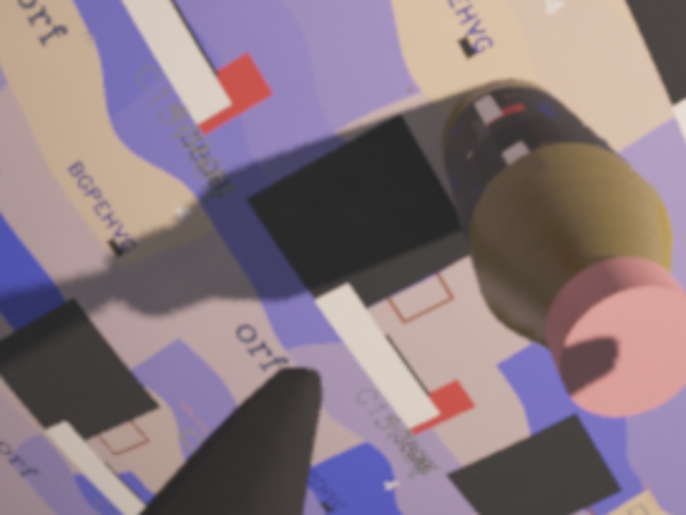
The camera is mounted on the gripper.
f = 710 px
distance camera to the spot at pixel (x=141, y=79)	254 mm
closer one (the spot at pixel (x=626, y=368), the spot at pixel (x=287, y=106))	the spot at pixel (x=626, y=368)
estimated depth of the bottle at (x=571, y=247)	141 mm
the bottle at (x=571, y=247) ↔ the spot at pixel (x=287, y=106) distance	144 mm
